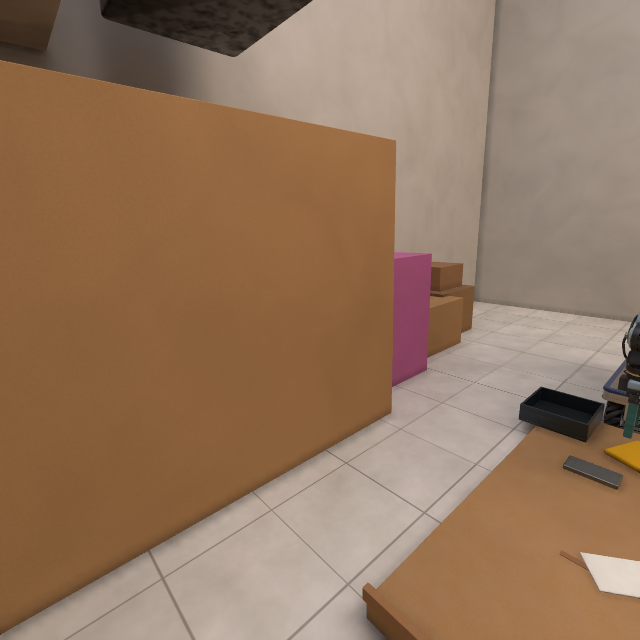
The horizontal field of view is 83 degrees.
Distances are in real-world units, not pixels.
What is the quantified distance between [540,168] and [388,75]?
1.552 metres

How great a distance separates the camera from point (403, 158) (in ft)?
8.202

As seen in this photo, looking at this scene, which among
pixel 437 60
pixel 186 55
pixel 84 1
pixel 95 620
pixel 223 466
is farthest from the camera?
pixel 437 60

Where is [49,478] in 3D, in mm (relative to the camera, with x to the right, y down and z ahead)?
(-549, 322, 737)

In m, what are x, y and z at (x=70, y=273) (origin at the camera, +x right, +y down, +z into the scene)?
(-0.483, -0.090, 0.703)

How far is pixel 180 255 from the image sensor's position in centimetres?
83.6

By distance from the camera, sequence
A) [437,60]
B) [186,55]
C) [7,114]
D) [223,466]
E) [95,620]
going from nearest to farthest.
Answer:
1. [7,114]
2. [95,620]
3. [223,466]
4. [186,55]
5. [437,60]

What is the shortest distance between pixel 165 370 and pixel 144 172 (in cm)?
43.9

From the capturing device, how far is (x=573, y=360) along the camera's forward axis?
6.611 feet

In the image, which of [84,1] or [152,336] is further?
[84,1]

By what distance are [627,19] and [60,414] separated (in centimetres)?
377.7

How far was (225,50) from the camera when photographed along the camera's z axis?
1.363 m

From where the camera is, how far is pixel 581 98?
267.2cm

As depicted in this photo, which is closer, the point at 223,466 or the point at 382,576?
the point at 382,576

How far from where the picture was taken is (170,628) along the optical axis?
72.7cm

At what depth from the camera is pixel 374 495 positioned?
1.064 metres

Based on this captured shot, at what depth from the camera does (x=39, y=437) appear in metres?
0.714

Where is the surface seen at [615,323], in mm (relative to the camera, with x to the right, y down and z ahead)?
(2183, 26, 2680)

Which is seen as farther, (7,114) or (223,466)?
(223,466)

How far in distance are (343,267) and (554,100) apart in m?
2.804

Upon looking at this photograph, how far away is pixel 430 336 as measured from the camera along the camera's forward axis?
211.0 cm

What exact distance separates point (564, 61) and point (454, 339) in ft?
7.552

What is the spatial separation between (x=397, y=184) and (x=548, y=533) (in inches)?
86.13
